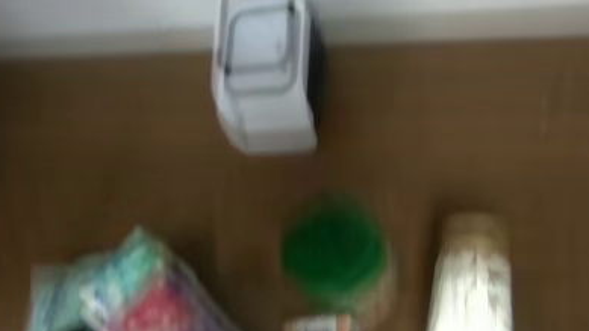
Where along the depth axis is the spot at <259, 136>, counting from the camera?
Looks like 19.0 in.
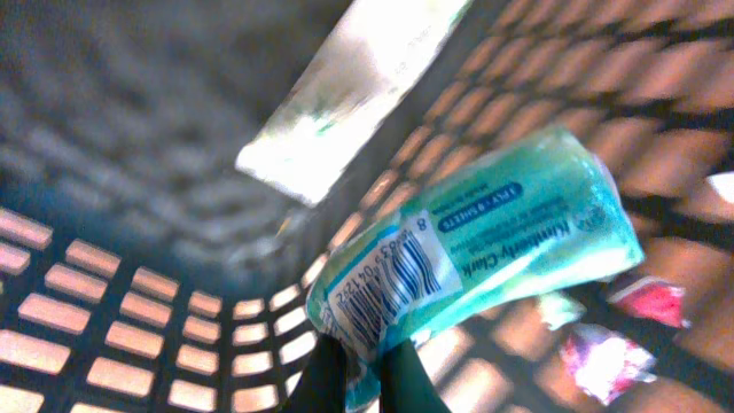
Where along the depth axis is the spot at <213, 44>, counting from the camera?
Looks like 8.0 in.
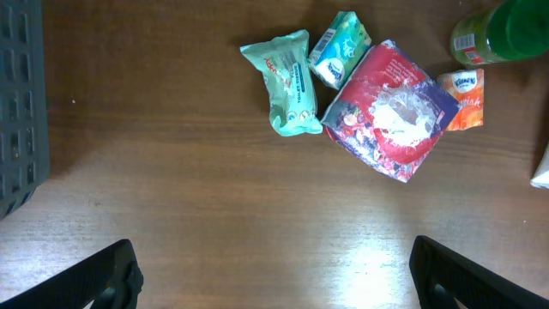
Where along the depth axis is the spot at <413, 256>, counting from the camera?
Looks like 3.7 in.
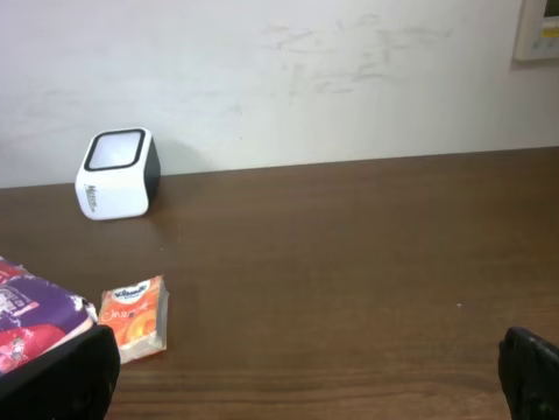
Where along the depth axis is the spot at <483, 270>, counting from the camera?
Looks like 14.1 in.
